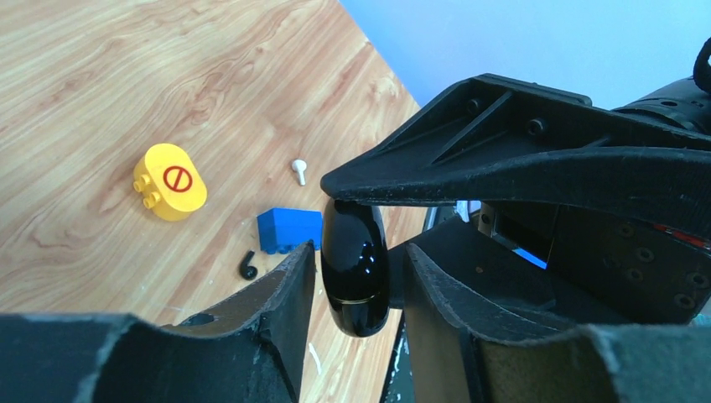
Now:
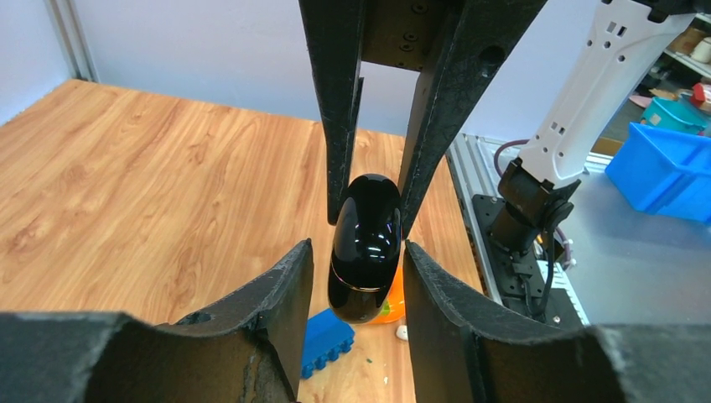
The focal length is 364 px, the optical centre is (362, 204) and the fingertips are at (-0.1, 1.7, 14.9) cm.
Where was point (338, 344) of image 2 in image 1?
[306, 244]
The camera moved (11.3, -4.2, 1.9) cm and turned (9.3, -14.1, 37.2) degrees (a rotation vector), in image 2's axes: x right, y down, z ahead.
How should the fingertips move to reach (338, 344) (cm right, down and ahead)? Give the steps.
In image 1: (306, 244)
Lens distortion: small
With the camera's turn undone = (306, 244) rotated by (-9.3, 14.1, -37.2) degrees = (446, 300)
Disparity in x = 446 - 338 = 108 px
Pixels from centre = 446 - 362 = 84 px
Depth = (focal length * move right - pixels from centre * move ahead) / disparity = (364 * 11.3 - 84 * 1.9) / 108 = (4113.2 - 159.6) / 108 = 3953.6 / 108 = 36.6 cm
Right of the camera = (x - centre x) * depth / focal length = (338 - 362) * 36.6 / 364 = -2.4 cm
Down from the camera = (y - centre y) * depth / focal length = (344 - 204) * 36.6 / 364 = 14.1 cm
Offset = (right, down, depth) - fingertips = (-2.4, 14.1, 36.6) - (-0.1, 1.7, 14.9) = (-2.3, 12.4, 21.7) cm
Between the fingers? no
